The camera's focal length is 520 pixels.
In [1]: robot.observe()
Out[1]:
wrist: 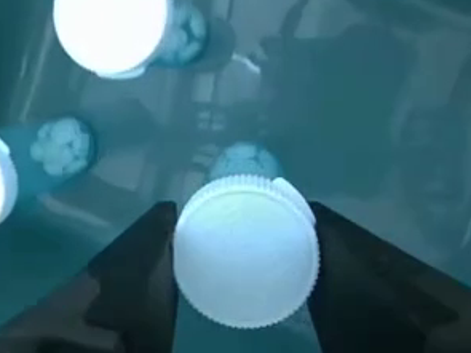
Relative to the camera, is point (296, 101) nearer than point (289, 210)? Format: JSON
{"estimate": false}

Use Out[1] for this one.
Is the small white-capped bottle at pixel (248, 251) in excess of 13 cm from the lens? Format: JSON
{"estimate": false}

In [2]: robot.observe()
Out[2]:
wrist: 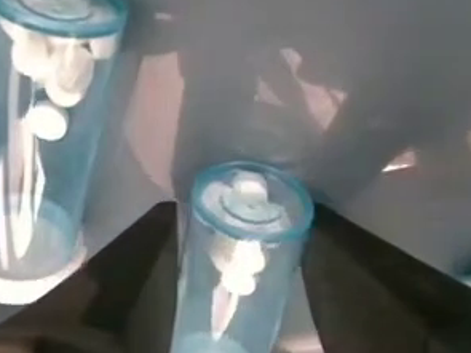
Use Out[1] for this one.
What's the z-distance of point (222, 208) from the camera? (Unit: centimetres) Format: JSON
{"estimate_cm": 9.2}

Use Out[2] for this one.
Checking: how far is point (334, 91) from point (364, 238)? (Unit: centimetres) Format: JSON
{"estimate_cm": 2.6}

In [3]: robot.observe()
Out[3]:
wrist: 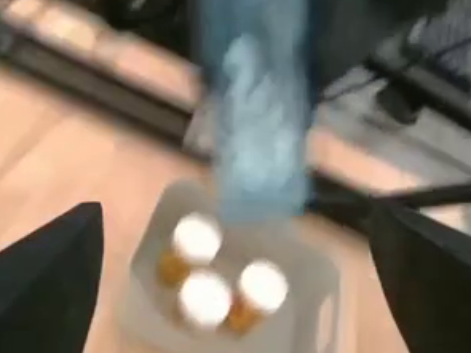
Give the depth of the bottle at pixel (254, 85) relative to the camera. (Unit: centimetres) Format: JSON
{"estimate_cm": 11.4}

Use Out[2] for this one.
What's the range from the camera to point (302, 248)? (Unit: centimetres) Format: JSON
{"estimate_cm": 10.1}

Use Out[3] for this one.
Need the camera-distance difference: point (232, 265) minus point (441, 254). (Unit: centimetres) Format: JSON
{"estimate_cm": 45.9}

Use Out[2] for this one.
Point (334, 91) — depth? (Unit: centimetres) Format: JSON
{"estimate_cm": 9.2}

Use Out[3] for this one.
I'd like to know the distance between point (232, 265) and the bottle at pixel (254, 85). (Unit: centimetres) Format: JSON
{"estimate_cm": 44.4}

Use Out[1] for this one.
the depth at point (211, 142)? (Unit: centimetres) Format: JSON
{"estimate_cm": 17.5}

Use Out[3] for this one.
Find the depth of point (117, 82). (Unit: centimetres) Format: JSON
{"estimate_cm": 66.0}

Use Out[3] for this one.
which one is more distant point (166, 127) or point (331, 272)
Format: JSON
{"estimate": "point (166, 127)"}

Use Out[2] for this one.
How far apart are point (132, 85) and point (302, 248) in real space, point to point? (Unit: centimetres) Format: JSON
{"estimate_cm": 4.5}

